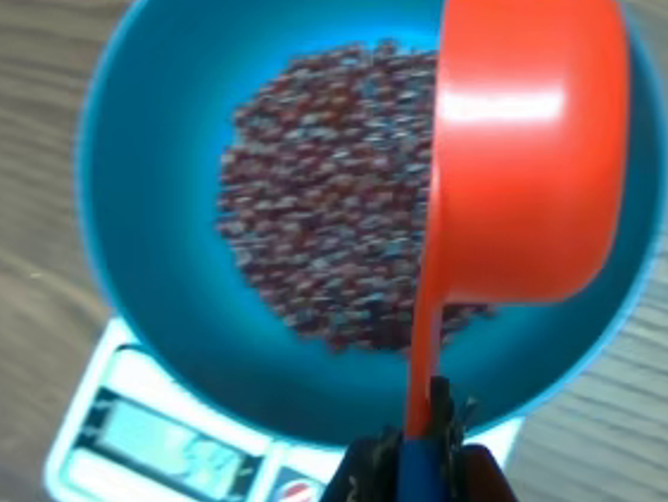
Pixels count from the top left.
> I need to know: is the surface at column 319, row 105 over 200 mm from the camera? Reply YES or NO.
YES
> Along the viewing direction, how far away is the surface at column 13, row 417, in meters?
It's 0.325 m away.
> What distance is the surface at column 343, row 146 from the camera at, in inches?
Somewhere near 10.9 in.
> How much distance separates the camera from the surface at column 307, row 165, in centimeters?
Close to 27.7 cm.
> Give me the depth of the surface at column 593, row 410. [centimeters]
It's 29.5 cm away.
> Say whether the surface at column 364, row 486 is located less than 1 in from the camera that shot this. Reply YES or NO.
NO
